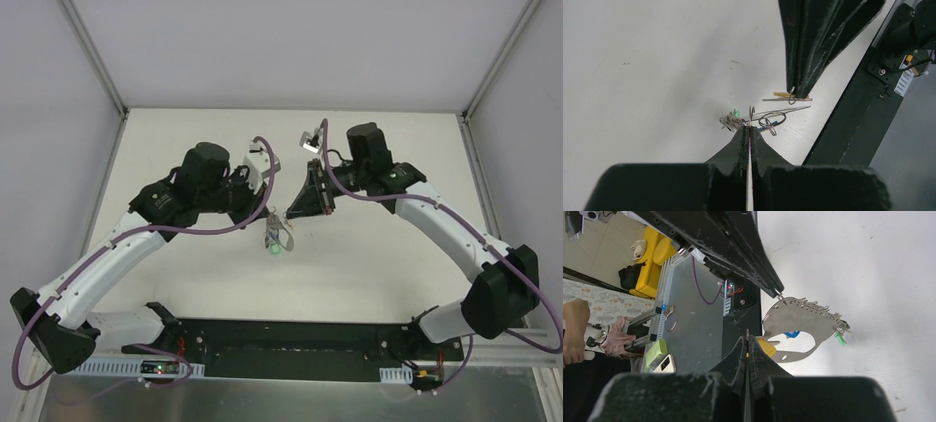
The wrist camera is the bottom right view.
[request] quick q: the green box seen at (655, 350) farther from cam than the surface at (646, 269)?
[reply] No
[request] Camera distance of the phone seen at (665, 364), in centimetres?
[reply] Roughly 66.2 cm
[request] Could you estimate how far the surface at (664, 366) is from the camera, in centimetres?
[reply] Roughly 66.0 cm
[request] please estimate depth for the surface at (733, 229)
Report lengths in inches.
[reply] Roughly 5.0 in
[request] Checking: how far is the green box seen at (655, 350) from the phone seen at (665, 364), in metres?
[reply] Roughly 0.074 m
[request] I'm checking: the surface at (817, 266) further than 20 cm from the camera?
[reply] Yes
